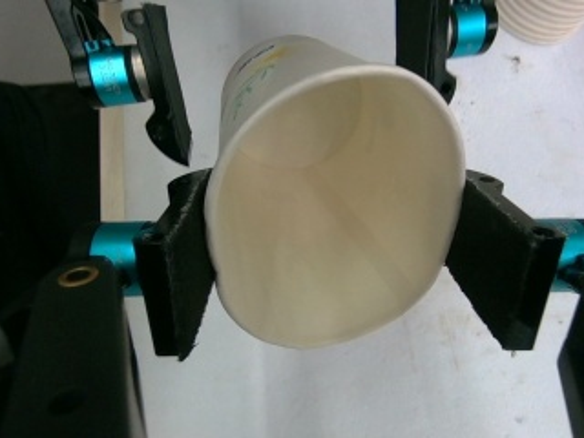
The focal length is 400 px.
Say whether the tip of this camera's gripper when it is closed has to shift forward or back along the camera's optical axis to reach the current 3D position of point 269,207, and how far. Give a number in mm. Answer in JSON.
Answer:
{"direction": "forward", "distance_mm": 32}

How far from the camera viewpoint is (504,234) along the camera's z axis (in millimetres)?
80

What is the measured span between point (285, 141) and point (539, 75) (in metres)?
0.21

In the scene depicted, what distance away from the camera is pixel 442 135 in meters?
0.09

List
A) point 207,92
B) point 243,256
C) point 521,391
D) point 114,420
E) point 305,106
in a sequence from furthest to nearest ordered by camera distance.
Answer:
1. point 207,92
2. point 521,391
3. point 305,106
4. point 243,256
5. point 114,420

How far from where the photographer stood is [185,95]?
0.783ft

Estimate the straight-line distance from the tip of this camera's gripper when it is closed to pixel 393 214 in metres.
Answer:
0.02

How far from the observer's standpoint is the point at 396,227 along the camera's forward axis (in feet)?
0.39

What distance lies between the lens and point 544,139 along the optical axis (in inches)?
9.91

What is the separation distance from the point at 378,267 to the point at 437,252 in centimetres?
2.2

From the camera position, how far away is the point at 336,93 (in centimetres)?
14.2

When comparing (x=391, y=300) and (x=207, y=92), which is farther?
(x=207, y=92)

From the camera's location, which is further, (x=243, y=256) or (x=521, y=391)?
(x=521, y=391)

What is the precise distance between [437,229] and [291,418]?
137mm

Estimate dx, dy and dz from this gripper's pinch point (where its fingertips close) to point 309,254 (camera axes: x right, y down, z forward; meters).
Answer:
(-0.005, 0.005, 0.018)

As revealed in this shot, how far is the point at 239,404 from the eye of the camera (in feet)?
0.64

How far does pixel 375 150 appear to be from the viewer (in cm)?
13.3

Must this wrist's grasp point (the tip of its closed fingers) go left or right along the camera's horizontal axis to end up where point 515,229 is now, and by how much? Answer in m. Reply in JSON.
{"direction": "right", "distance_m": 0.033}

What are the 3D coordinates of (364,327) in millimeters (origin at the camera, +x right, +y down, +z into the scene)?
(20, 30, 108)

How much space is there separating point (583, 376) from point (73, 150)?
1.186 feet

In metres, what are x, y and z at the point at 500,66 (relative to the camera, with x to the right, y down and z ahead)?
(0.142, -0.104, 0.265)

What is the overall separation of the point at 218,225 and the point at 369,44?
0.22m

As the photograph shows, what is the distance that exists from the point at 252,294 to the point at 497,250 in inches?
2.29

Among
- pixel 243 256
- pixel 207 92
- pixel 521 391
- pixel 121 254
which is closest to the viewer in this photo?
pixel 121 254

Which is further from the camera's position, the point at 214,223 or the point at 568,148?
the point at 568,148

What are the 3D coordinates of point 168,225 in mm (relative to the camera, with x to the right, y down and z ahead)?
(-23, 1, 76)

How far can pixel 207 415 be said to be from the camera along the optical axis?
19.1 cm
